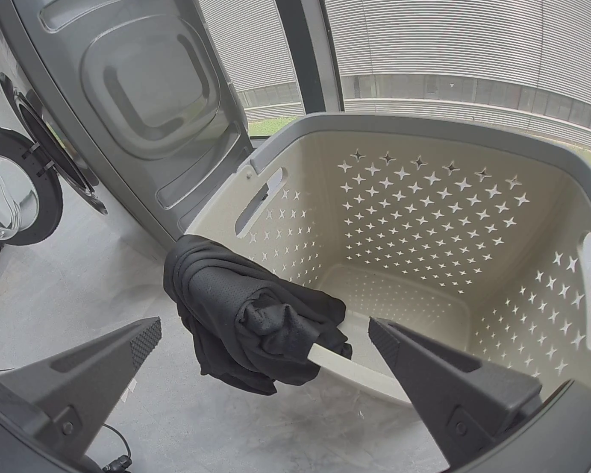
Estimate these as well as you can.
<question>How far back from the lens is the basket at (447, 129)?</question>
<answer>about 0.210 m</answer>
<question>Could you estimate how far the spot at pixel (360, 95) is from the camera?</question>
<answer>about 0.615 m</answer>
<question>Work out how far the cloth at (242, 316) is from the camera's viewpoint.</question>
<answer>about 0.133 m</answer>
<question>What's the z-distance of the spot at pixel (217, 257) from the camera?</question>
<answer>about 0.158 m</answer>
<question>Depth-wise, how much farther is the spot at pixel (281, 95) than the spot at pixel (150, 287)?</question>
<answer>about 0.112 m</answer>
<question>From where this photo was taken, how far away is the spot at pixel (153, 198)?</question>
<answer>about 0.359 m</answer>
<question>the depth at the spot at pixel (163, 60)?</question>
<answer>about 0.285 m</answer>
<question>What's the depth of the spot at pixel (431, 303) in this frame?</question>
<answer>about 0.415 m</answer>
